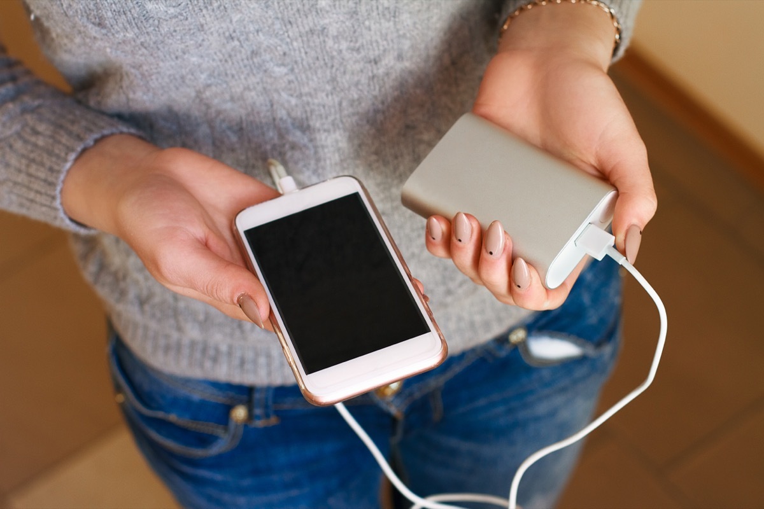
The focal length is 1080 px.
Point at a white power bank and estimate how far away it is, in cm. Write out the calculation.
Position in the image: (512, 194)
Opposite edges: (427, 156), (606, 228)
Size in pixels = √((606 − 427)² + (228 − 156)²) = 193 px
Real size ≈ 10.6 cm
Distance = focal length × real size ÷ size in pixels = 1080 × 10.6 ÷ 193 = 59.3 cm
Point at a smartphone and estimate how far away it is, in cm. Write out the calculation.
Position in the image: (337, 291)
Opposite edges: (282, 195), (390, 382)
Size in pixels = √((390 − 282)² + (382 − 195)²) = 216 px
Real size ≈ 12.0 cm
Distance = focal length × real size ÷ size in pixels = 1080 × 12.0 ÷ 216 = 60.0 cm
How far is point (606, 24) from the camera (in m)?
0.65
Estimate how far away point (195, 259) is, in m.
0.57
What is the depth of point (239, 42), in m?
0.62
